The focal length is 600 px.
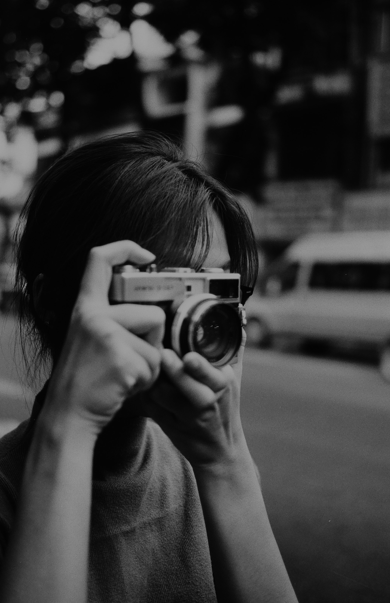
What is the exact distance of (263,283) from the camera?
10.1m

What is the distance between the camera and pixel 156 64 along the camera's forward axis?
12.2 ft

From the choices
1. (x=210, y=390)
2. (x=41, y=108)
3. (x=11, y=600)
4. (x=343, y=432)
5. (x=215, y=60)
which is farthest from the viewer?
(x=343, y=432)

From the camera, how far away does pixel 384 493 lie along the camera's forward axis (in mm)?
3613

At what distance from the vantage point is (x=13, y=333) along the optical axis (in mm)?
1305

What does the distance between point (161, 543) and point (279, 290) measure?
8.96 meters

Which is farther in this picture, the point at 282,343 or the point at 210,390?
the point at 282,343

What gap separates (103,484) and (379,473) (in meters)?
3.47

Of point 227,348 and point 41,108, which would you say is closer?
point 227,348

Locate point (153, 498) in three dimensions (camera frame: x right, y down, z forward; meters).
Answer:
(-0.07, 0.32, 0.96)

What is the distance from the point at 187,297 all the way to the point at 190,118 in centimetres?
1265

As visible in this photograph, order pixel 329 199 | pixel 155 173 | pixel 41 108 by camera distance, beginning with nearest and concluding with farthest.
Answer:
pixel 155 173, pixel 41 108, pixel 329 199

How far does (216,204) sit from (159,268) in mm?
187

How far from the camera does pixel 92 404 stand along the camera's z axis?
731 millimetres

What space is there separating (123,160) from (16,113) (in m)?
2.19

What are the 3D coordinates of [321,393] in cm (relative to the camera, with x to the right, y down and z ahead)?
(136, 99, 641)

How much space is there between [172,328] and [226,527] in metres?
0.30

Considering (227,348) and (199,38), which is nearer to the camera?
(227,348)

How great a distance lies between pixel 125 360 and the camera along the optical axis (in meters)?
0.75

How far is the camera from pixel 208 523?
87 cm

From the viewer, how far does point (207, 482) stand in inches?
34.0

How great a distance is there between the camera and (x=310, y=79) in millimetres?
12279

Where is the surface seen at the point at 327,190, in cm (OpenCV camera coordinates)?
(279, -234, 1252)
